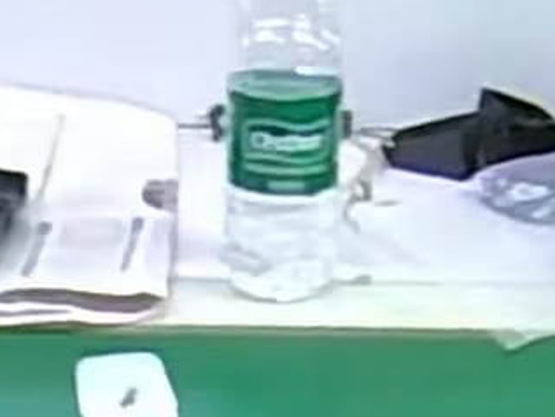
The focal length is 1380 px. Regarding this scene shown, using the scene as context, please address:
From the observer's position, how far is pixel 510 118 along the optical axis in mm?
942

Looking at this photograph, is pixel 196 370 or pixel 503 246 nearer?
pixel 196 370

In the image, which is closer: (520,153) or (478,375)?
(478,375)

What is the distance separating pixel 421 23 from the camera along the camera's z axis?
1070mm

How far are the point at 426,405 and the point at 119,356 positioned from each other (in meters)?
0.16

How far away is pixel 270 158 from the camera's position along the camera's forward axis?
0.74 metres

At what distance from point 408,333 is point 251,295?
0.300ft

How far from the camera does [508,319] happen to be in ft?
2.48

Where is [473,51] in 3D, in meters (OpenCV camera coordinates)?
(0.151, -0.121, 1.067)

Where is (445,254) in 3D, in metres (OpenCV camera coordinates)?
(0.100, 0.028, 0.820)

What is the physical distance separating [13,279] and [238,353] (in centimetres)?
14.4

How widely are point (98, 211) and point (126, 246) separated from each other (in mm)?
51

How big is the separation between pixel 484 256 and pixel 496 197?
69mm

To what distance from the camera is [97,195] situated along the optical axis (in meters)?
0.88

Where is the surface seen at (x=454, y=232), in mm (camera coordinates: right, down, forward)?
(108, 15, 843)

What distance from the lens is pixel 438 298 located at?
77.8cm

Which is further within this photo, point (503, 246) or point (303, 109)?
point (503, 246)

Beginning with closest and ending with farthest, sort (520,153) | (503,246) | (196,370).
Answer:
(196,370)
(503,246)
(520,153)

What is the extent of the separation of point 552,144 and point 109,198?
292 millimetres

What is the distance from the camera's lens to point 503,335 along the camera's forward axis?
2.446 ft

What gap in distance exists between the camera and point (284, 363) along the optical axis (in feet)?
2.37

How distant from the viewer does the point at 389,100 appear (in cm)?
108.9

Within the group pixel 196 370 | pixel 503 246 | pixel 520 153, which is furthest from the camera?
pixel 520 153
